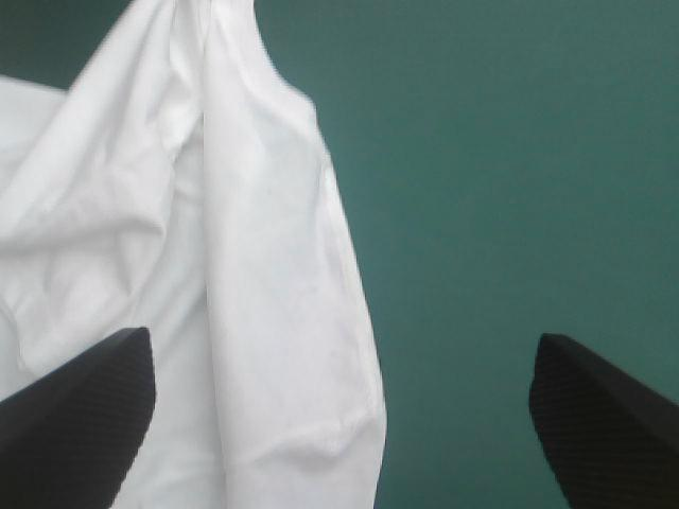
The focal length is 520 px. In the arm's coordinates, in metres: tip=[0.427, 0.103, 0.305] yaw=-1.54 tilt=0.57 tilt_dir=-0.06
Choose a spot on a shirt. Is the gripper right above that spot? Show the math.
Shirt: pixel (265, 297)
Spot straight below the gripper: (317, 349)
Gap right in the picture ≈ -0.034 m
Gap up in the picture ≈ 0.031 m
Picture right, in the arm's axes = (cos(yaw), sin(yaw)) = (cos(-1.54), sin(-1.54)) = (0.031, -1.000)
Picture up, in the arm's axes = (-sin(yaw), cos(yaw)) = (1.000, 0.031)
Move = gap right · picture right + gap up · picture up = -0.034 · (0.031, -1.000) + 0.031 · (1.000, 0.031) = (0.030, 0.035) m
Target = tip + move = (0.427, 0.103) + (0.030, 0.035) = (0.457, 0.138) m
Length of the move = √(0.030² + 0.035²) = 0.046 m
Lined up (within 0.02 m)? 0.046 ≥ 0.02, so no
